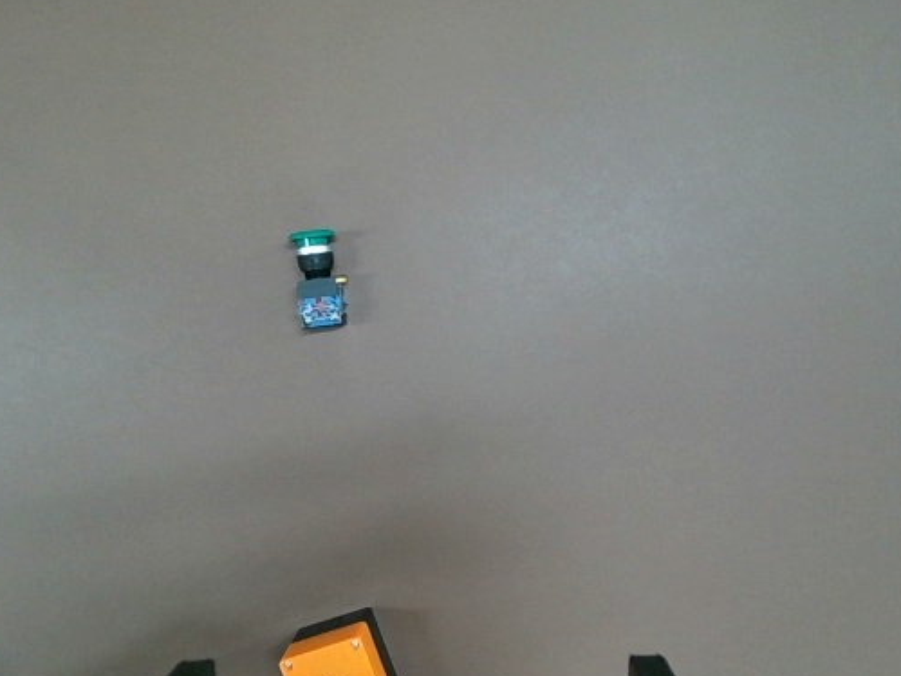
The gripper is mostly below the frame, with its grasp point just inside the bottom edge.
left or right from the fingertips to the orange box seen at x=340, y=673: Left
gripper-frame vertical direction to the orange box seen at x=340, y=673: Down
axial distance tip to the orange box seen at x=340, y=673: 0.387 metres
